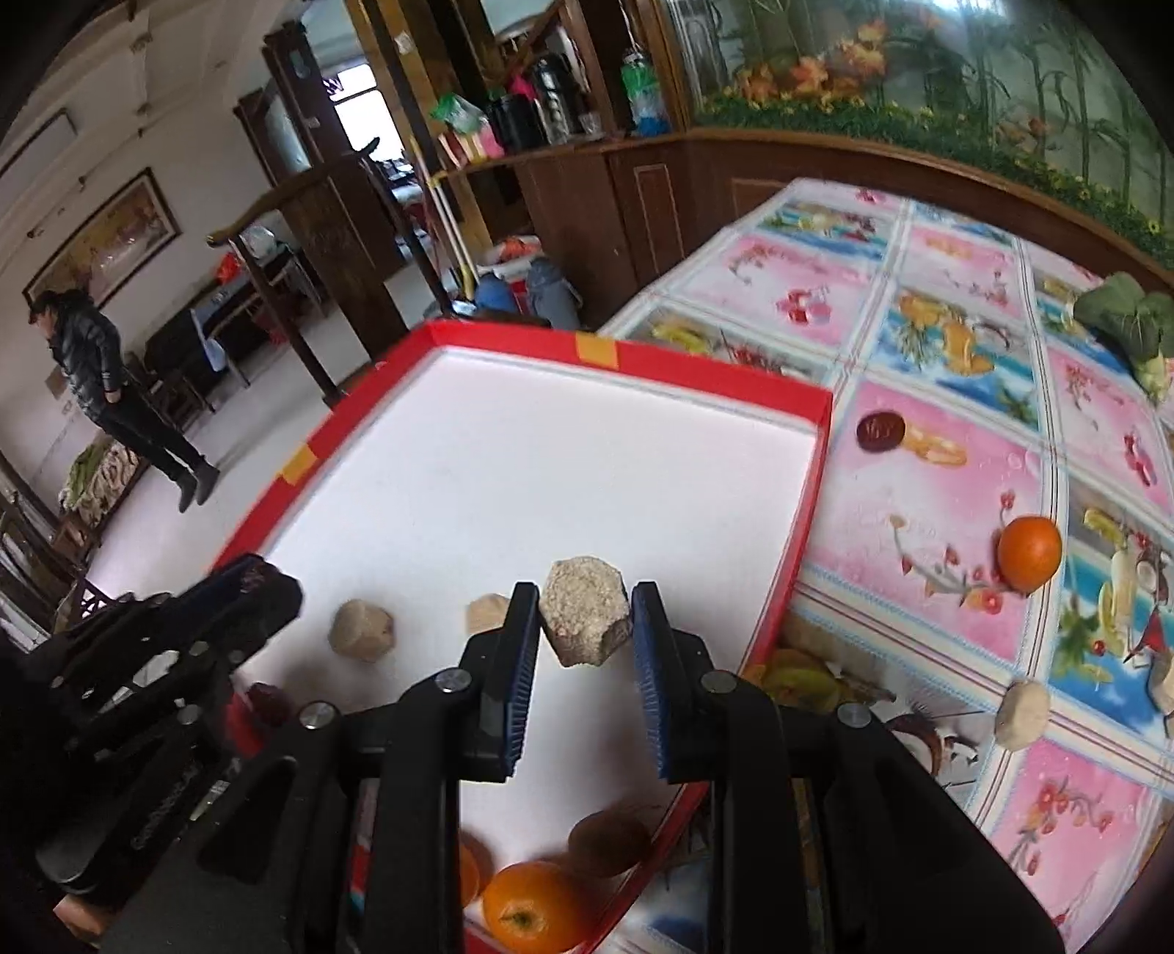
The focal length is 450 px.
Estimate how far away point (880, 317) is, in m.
0.253
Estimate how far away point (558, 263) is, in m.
1.602
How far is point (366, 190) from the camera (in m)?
2.653
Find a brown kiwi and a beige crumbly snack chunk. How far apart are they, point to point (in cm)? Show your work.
Brown kiwi: pixel (605, 842), depth ~ 10.1 cm
Beige crumbly snack chunk: pixel (585, 597), depth ~ 11.3 cm
Offset across the image ~ 7.6 cm
Depth offset = 11.3 - 10.1 = 1.2 cm
Distance = sqrt(offset across the image**2 + depth offset**2) = sqrt(7.6**2 + 1.2**2) = 7.7 cm
